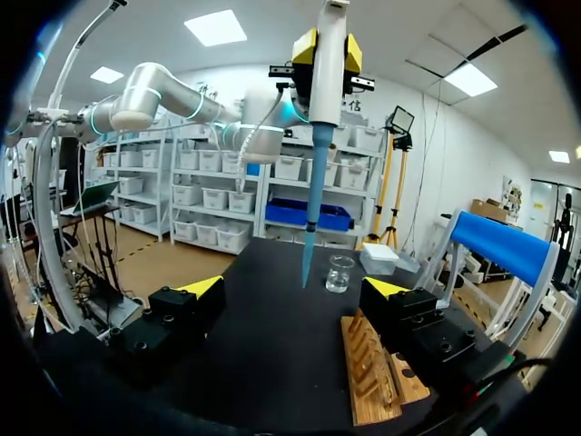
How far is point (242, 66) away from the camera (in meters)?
2.13

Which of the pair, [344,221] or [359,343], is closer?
[359,343]

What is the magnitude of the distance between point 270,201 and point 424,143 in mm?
2278

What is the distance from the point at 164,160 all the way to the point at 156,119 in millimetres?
599

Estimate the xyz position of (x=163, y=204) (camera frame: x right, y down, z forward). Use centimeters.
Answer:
(-186.1, -11.5, 227.7)

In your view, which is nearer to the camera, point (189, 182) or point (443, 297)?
point (443, 297)

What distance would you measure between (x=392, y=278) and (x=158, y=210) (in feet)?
8.43

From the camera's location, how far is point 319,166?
0.471 feet

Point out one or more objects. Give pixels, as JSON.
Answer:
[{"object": "rack", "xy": [372, 381]}]

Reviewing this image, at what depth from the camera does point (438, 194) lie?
2.25 meters

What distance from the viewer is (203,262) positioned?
1.88 m

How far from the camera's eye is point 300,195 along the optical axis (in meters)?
2.43

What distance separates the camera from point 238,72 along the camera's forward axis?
215.6 cm

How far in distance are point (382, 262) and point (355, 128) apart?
1.57m

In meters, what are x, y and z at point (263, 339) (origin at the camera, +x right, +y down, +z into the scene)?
(-0.054, 0.224, 0.283)

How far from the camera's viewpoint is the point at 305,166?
1.98 meters

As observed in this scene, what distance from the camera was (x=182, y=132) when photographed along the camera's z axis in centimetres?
186.9

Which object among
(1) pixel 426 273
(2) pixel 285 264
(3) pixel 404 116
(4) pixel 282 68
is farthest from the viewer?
(3) pixel 404 116
